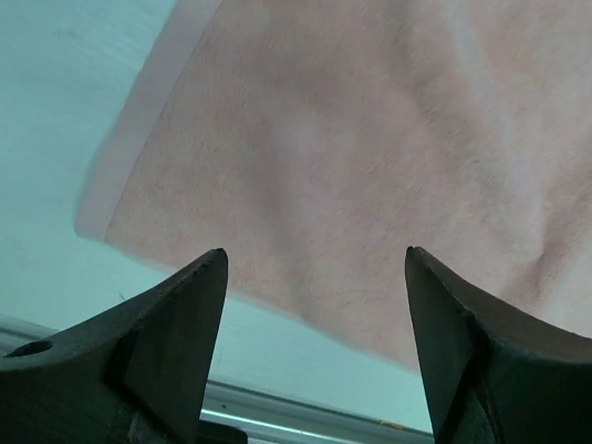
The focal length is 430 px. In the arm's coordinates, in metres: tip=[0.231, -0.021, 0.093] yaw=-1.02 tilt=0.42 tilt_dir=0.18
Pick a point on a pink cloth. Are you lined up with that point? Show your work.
Pink cloth: pixel (423, 112)
Where the gripper would land: (296, 158)
Error right in the picture ≈ 0.067 m
Error up in the picture ≈ 0.022 m
Picture right, in the arm's axes = (cos(yaw), sin(yaw)) = (cos(-1.02), sin(-1.02)) = (0.523, -0.852)
Picture up, in the arm's axes = (-sin(yaw), cos(yaw)) = (0.852, 0.523)
Move = error right × picture right + error up × picture up = 0.067 × (0.523, -0.852) + 0.022 × (0.852, 0.523) = (0.054, -0.046) m
Goal = tip + move = (0.231, -0.021) + (0.054, -0.046) = (0.285, -0.067) m
Length of the move = √(0.054² + (-0.046)²) = 0.071 m
Lined up (within 0.02 m)? 0.071 ≥ 0.02, so no
